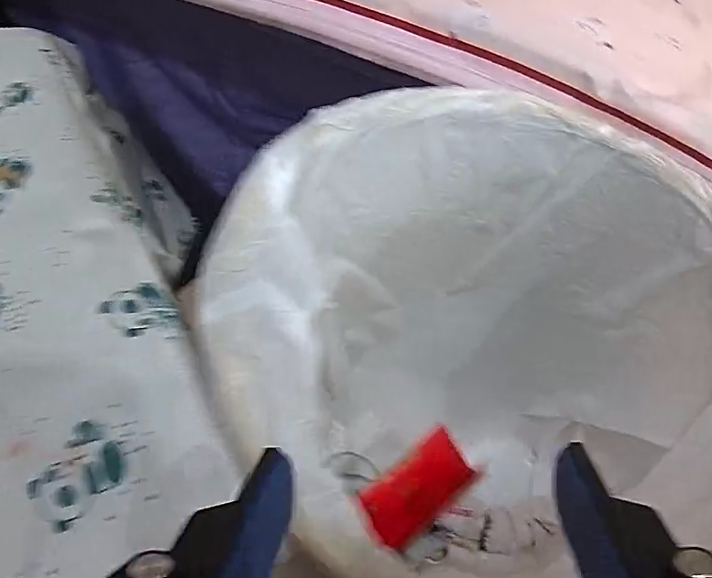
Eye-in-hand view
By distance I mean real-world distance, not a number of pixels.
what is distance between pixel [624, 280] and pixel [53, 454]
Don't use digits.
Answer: twenty-nine centimetres
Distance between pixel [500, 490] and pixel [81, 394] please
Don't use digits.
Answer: thirty-two centimetres
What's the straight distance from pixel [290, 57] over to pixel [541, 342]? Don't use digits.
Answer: thirty-four centimetres
